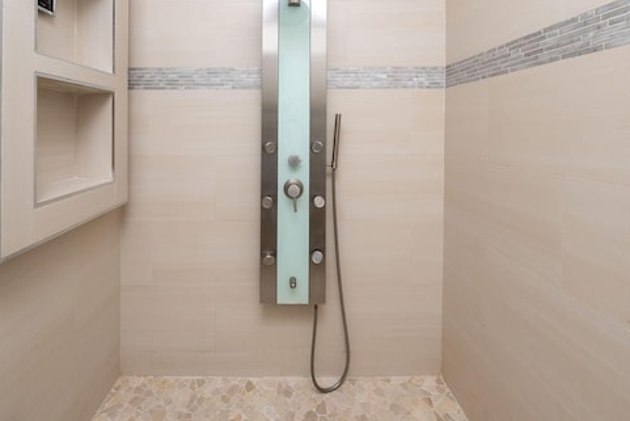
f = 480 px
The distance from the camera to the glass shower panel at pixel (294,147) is 198.2 cm.
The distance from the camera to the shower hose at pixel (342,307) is 203.8 cm.
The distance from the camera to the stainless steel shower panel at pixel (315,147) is 197.7 cm.
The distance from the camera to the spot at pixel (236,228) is 207.3 cm.
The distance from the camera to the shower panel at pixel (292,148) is 198.2 cm.
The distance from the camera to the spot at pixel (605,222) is 118.5 cm.
